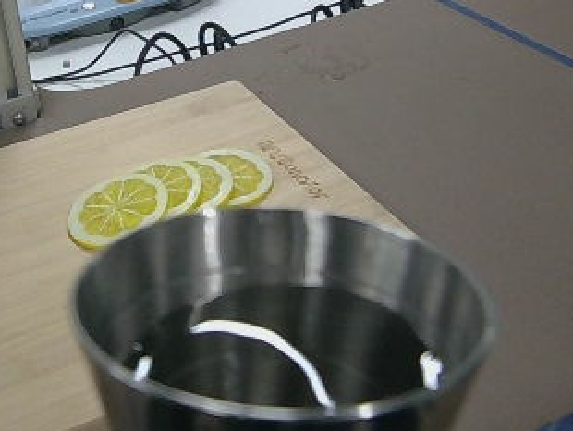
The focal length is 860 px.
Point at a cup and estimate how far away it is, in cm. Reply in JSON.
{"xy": [285, 359], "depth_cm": 12.5}
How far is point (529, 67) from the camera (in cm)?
63.9
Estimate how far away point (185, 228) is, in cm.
13.0
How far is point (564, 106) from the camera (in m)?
0.589
